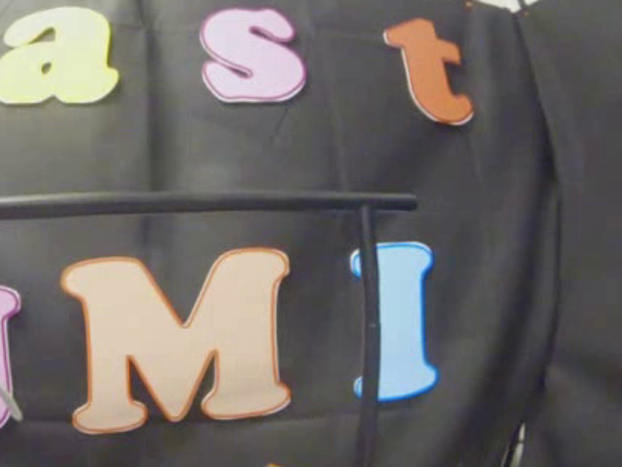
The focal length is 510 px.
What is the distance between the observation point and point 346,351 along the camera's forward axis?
0.788 meters

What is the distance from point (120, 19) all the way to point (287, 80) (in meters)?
0.343

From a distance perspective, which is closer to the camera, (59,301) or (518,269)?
(59,301)

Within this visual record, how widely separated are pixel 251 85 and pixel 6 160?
45.1 centimetres

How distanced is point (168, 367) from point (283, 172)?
0.402m

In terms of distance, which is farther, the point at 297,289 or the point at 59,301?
the point at 297,289

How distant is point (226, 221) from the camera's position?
2.496 feet

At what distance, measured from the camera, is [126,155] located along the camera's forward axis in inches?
29.08

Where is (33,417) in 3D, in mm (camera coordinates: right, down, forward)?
(-406, 322, 603)

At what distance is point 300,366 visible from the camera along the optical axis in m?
0.759

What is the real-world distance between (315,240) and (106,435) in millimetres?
484

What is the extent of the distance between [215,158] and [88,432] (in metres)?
0.540

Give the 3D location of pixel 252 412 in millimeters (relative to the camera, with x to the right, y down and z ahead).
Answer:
(-78, 317, 723)

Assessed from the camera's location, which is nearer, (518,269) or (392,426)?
(392,426)

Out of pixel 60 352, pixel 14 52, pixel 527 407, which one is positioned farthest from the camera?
pixel 527 407

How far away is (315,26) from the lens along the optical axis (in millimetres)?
912

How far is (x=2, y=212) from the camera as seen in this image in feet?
0.937

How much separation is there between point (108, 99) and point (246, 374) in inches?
22.33

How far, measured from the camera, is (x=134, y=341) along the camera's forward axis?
26.44 inches

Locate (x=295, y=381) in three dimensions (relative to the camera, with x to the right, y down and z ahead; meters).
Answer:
(-0.014, 0.265, 0.753)

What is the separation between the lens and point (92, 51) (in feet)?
2.525

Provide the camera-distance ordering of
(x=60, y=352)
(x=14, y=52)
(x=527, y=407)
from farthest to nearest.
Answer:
1. (x=527, y=407)
2. (x=14, y=52)
3. (x=60, y=352)

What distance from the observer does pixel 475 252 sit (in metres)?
0.885
